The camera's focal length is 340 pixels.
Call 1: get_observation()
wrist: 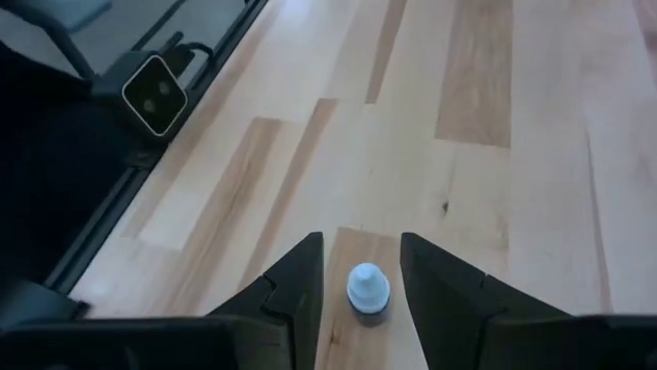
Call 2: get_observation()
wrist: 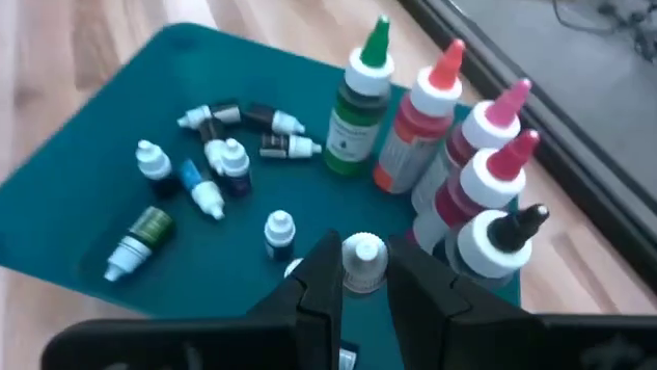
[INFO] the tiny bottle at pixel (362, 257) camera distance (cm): 10
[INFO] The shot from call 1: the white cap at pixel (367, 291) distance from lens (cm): 13
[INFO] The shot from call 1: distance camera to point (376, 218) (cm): 19
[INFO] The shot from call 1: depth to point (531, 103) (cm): 23
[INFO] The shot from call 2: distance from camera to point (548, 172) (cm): 29
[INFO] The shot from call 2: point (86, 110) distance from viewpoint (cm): 19
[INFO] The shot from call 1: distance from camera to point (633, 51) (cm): 24
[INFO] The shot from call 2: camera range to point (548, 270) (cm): 24
